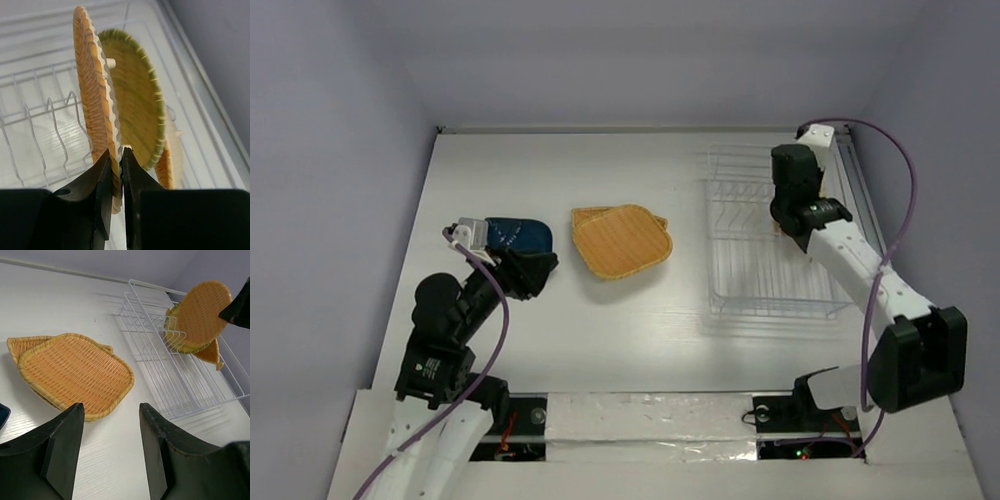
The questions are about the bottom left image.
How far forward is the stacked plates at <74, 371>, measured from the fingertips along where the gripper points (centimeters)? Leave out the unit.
18.4
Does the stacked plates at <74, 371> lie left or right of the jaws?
left
